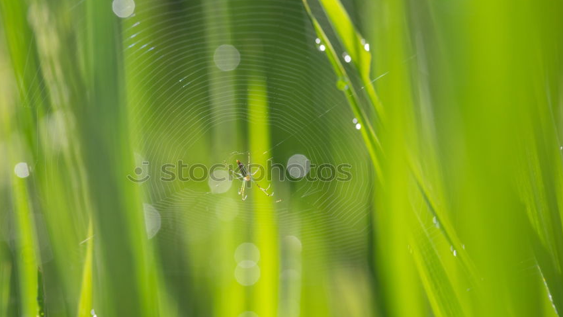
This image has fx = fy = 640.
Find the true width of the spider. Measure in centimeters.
1.4 centimeters

